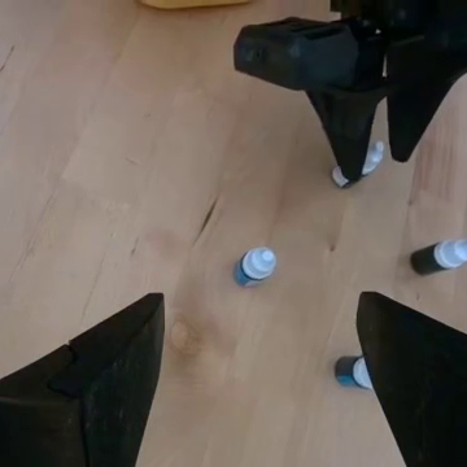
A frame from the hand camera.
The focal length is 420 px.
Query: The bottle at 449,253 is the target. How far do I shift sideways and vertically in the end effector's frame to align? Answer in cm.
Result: Right by 14.1 cm, down by 4.4 cm.
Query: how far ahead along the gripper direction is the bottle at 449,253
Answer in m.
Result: 0.150 m.
